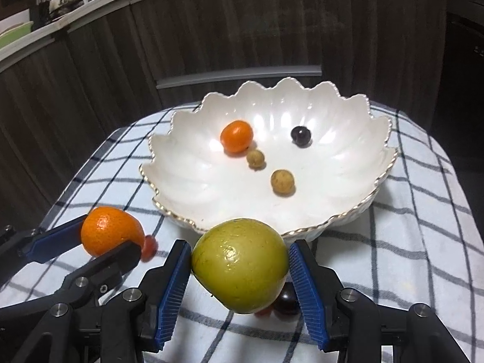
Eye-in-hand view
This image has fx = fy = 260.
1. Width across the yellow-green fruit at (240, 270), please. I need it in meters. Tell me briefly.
The width across the yellow-green fruit at (240, 270) works out to 0.044 m.
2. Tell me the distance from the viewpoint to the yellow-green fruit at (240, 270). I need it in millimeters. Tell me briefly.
The distance from the camera to the yellow-green fruit at (240, 270) is 101 mm.
